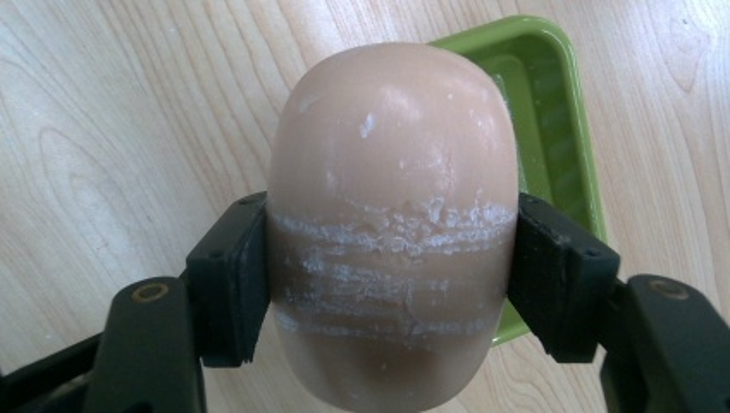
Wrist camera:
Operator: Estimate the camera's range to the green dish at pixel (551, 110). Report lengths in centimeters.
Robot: 16.0
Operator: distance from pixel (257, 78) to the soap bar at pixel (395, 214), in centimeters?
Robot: 11.9
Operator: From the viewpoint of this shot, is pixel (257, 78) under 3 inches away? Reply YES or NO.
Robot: NO
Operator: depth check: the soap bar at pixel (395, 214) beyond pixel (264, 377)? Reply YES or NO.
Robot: NO
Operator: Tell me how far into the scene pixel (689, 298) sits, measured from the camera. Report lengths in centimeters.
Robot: 6.4
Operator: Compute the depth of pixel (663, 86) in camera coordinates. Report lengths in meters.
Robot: 0.189
